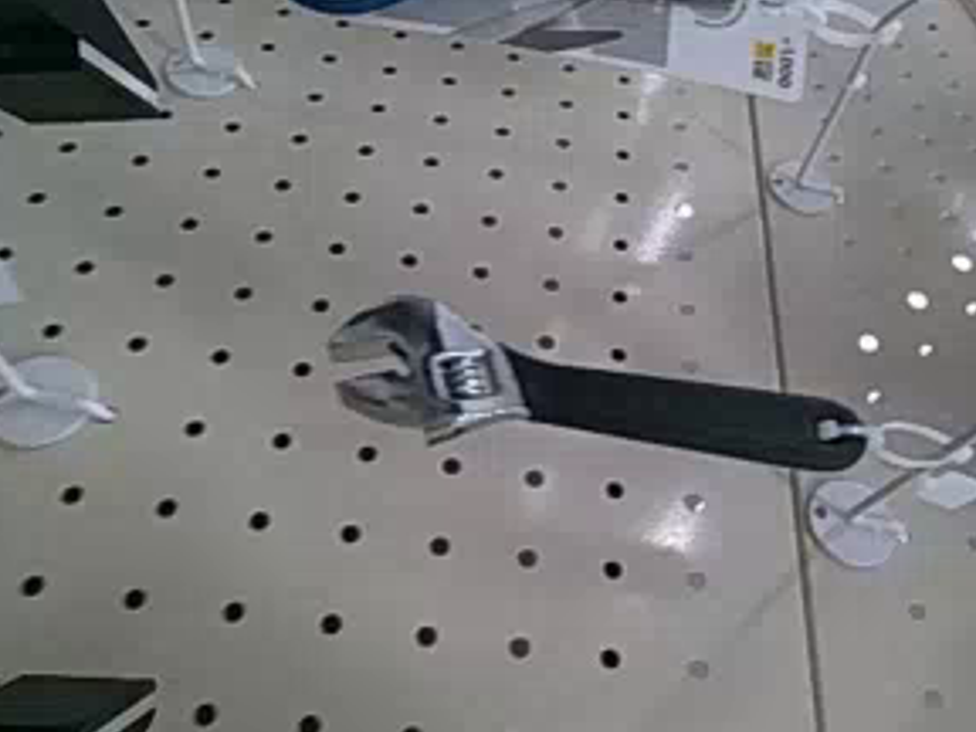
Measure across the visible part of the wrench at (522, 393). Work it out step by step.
Real size ≈ 14.1 cm
Edges: (329, 345), (825, 470)
Apparent size = sqrt((825 - 329)^2 + (470 - 345)^2) = 512 px
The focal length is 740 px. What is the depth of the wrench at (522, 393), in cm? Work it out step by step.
Depth = focal length * real size / apparent size = 740 * 14.1 / 512 = 20.4 cm
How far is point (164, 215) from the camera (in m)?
0.286
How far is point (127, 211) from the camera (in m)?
0.284
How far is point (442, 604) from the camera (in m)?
0.229
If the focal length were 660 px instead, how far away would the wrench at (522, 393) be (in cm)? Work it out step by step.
Depth = focal length * real size / apparent size = 660 * 14.1 / 512 = 18.2 cm
